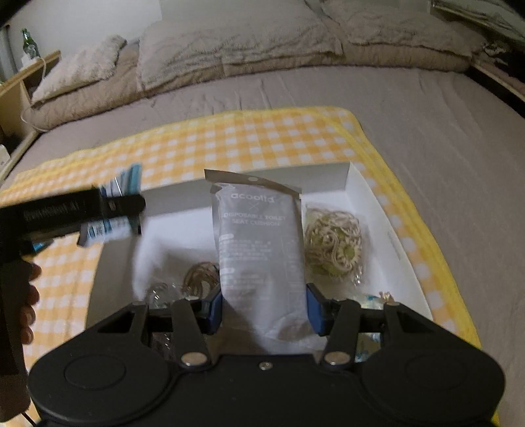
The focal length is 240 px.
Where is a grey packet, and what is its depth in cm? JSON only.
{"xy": [258, 230], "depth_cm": 12.7}
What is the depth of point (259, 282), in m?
0.119
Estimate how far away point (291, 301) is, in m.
0.119
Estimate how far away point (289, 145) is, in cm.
40.8
